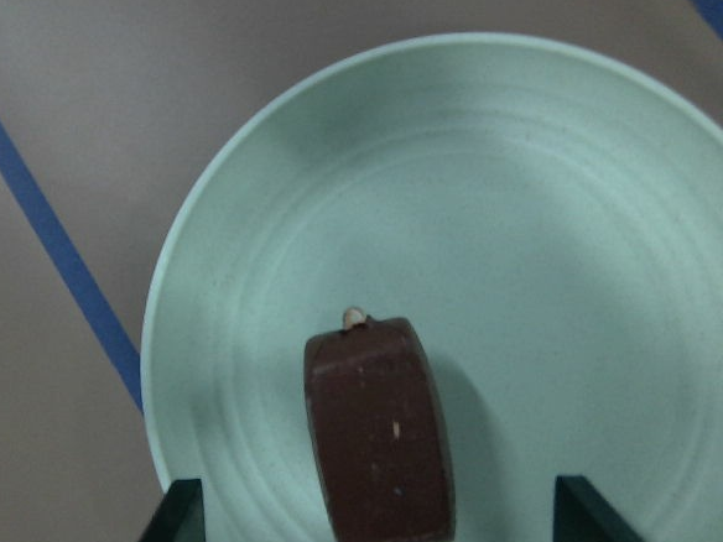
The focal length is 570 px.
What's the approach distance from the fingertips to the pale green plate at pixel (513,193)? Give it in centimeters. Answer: 4.2
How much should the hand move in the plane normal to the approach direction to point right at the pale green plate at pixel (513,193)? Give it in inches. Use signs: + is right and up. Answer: [1.9, 3.3]
